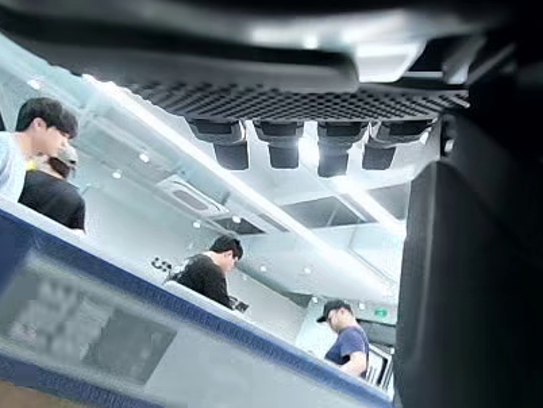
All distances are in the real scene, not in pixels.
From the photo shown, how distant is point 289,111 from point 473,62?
0.038m

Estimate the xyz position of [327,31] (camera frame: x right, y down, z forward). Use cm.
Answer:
(0.6, -1.9, 4.6)

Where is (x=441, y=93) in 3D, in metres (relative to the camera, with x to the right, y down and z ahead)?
(0.027, -0.018, 0.064)

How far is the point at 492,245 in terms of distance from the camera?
0.044 metres

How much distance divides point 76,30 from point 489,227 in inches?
2.07

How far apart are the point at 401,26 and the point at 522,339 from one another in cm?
3.8

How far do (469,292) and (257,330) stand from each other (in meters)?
0.120

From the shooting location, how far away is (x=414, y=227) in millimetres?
57

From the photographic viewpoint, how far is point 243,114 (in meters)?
0.087

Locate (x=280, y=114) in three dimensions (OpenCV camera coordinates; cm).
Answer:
(0.2, -1.8, 8.5)

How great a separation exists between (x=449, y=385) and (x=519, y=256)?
22 millimetres

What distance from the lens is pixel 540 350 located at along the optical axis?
42mm

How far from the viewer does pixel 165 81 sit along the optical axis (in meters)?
0.064

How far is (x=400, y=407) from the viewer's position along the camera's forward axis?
0.064m

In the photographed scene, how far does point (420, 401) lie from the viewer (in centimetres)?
5.6

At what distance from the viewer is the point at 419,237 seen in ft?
0.180

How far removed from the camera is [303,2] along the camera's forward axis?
0.141 feet
